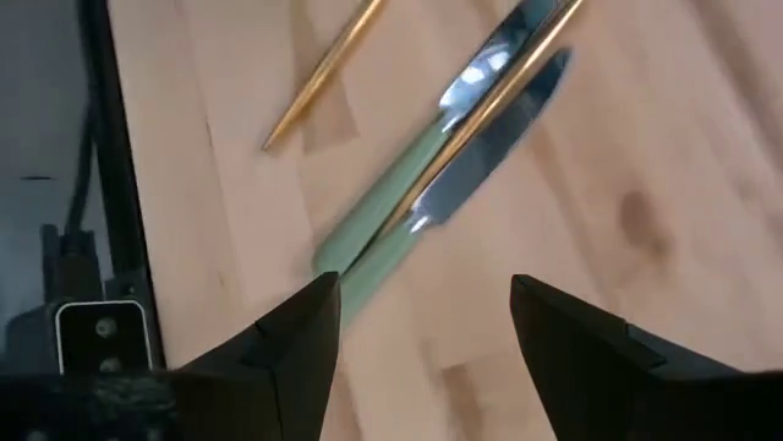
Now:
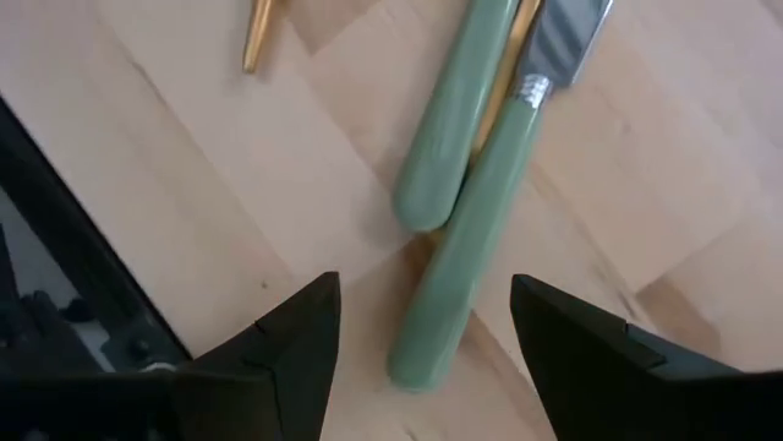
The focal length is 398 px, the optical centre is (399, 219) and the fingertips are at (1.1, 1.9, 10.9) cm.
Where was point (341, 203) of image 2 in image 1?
[286, 246]
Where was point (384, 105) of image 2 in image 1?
[333, 198]
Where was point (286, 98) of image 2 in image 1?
[281, 174]
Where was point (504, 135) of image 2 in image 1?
[391, 241]
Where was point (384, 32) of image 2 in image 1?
[349, 159]
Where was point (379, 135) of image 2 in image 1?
[323, 214]
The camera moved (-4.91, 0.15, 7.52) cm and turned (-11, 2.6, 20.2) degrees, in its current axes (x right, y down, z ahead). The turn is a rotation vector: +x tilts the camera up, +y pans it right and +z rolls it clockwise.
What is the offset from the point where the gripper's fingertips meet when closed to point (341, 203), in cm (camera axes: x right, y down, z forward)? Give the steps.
In image 1: (286, 246)
Lens distortion: small
Without the rotation = (286, 246) rotated by (11, -2.6, -20.2) degrees = (270, 212)
Shift in x = 270 − 341 = -71 px
Pixels from centre = 270 − 399 = -129 px
Depth = (focal length × move right − pixels from centre × move ahead) ÷ shift = (398 × (-4.91) − (-129) × 7.52) ÷ (-71) = (-1954.18 − (-970.08)) ÷ (-71) = -984.1 ÷ (-71) = 13.9 cm
Right of the camera = (x − centre x) × depth ÷ focal length = (341 − 399) × 13.9 ÷ 398 = -2.0 cm
Down from the camera = (y − centre y) × depth ÷ focal length = (203 − 219) × 13.9 ÷ 398 = -0.6 cm
Offset = (right, down, depth) − fingertips = (-2.0, -0.6, 13.9) − (1.1, 1.9, 10.9) = (-3.1, -2.5, 3.0) cm
Between the fingers? no
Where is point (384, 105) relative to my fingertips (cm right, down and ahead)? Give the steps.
In image 1: (333, 198)
Lens distortion: small
Without the rotation = (333, 198) rotated by (11, -2.6, -20.2) degrees = (296, 149)
Shift in x = 296 − 384 = -88 px
Pixels from centre = 296 − 399 = -103 px
Depth = (focal length × move right − pixels from centre × move ahead) ÷ shift = (398 × (-4.91) − (-103) × 7.52) ÷ (-88) = (-1954.18 − (-774.56)) ÷ (-88) = -1179.62 ÷ (-88) = 13.4 cm
Right of the camera = (x − centre x) × depth ÷ focal length = (384 − 399) × 13.4 ÷ 398 = -0.5 cm
Down from the camera = (y − centre y) × depth ÷ focal length = (105 − 219) × 13.4 ÷ 398 = -3.8 cm
Offset = (right, down, depth) − fingertips = (-0.5, -3.8, 13.4) − (1.1, 1.9, 10.9) = (-1.6, -5.7, 2.5) cm
Between the fingers? no
